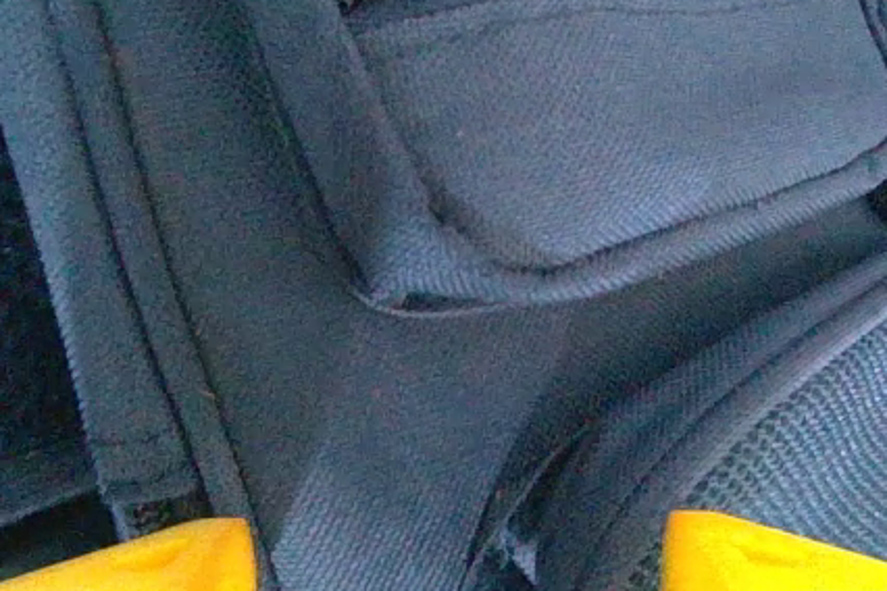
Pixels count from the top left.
**Question:** Which direction, left or right, would you tug the zipped pocket seen at 621,117 to get it farther from the middle of the image?
**Answer:** right

**Question:** For a person standing where the camera is and facing the same way, which hand, right or left, is nearer to the zipped pocket seen at 621,117?
**Answer:** right

